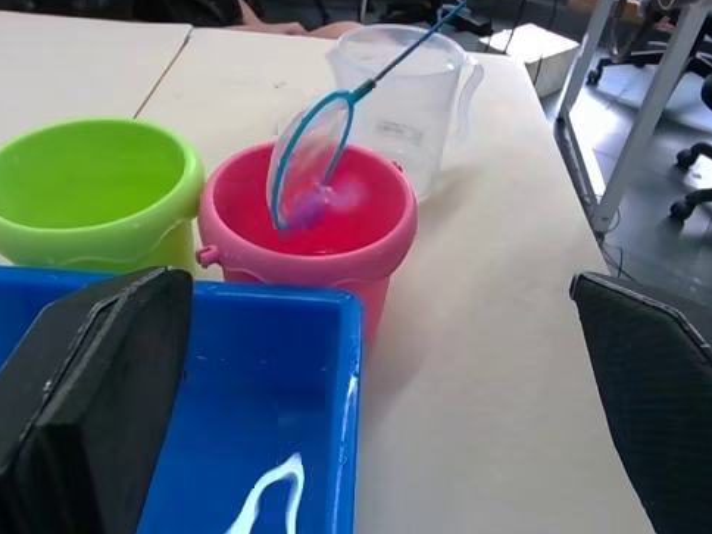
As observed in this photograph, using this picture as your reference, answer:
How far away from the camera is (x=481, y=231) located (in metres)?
0.450

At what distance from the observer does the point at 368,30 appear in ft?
1.398

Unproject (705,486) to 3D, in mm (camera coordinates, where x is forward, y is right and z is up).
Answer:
(65, 40, -25)

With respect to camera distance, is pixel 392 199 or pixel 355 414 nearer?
pixel 355 414

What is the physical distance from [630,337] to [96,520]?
0.070 metres

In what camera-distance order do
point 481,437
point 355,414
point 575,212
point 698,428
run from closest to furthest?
point 698,428 → point 355,414 → point 481,437 → point 575,212

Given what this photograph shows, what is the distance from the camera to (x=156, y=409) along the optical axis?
0.080 meters

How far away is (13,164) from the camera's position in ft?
1.047

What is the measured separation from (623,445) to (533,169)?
47.4 centimetres

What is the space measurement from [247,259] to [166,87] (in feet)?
1.306

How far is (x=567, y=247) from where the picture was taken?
17.38 inches

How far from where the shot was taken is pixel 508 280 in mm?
407

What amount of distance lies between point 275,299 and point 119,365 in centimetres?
19.6

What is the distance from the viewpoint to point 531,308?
0.384 meters

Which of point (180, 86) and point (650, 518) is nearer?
point (650, 518)

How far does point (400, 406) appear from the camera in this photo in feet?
1.031

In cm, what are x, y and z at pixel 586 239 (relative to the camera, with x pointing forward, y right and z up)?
(45.2, 18.2, 2.2)
